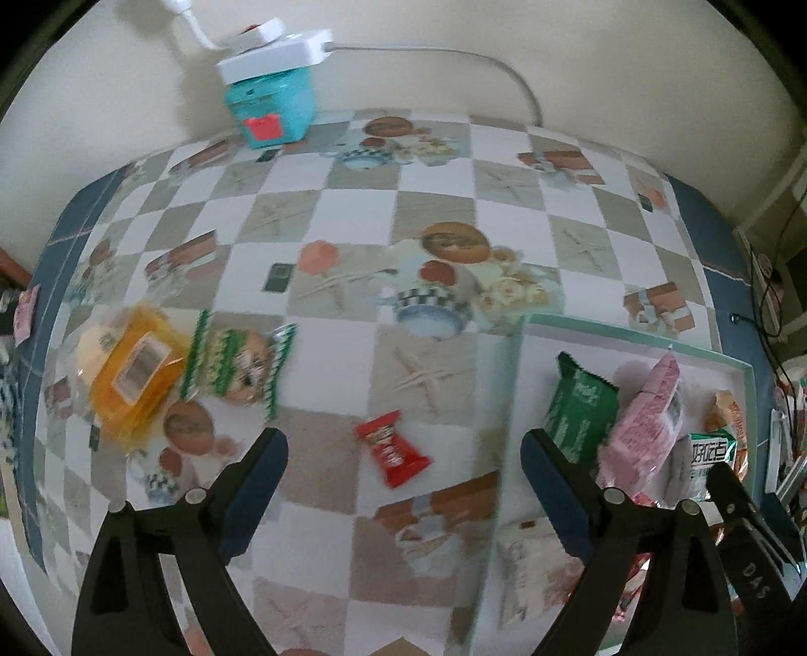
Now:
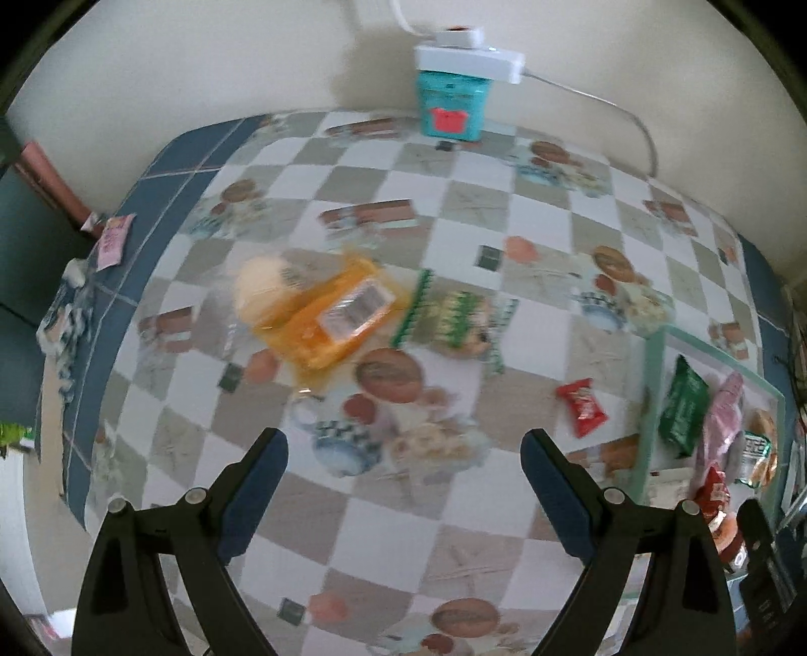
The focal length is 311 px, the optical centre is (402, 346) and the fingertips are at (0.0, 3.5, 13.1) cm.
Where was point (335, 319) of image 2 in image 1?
[124, 382]
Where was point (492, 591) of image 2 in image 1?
[326, 644]
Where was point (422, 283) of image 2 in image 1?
[201, 327]
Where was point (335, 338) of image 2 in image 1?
[128, 400]
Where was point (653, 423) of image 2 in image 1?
[510, 458]
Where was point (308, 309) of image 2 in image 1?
[105, 375]
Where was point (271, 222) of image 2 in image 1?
[115, 282]
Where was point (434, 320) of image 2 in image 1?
[201, 369]
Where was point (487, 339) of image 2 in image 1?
[251, 383]
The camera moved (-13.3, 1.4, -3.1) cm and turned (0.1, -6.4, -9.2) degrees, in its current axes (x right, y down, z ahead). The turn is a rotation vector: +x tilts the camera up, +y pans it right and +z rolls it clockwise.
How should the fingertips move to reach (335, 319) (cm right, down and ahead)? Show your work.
In image 1: (124, 382)
Lens distortion: too large to triangulate
Estimated depth ≈ 20.0 cm
Right of the camera = (x − centre x) × depth ÷ focal length = (335 − 402) × 20.0 ÷ 311 = -4.3 cm
Down from the camera = (y − centre y) × depth ÷ focal length = (319 − 346) × 20.0 ÷ 311 = -1.7 cm
From the fingertips = (right, down, depth) − fingertips = (-4.3, -1.7, 20.0) − (0.0, 3.5, 13.1) = (-4.3, -5.2, 6.9) cm
Is that point where the fingertips would close? no
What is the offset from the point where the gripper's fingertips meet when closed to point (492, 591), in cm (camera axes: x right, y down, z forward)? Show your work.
In image 1: (326, 644)
Lens distortion: too large to triangulate
Estimated depth ≈ 16.9 cm
Right of the camera ≈ 6.6 cm
Down from the camera ≈ 18.0 cm
From the fingertips = (right, down, depth) − fingertips = (6.6, 18.0, 16.9) − (0.0, 3.5, 13.1) = (6.6, 14.5, 3.8) cm
Is that point where the fingertips would close? no
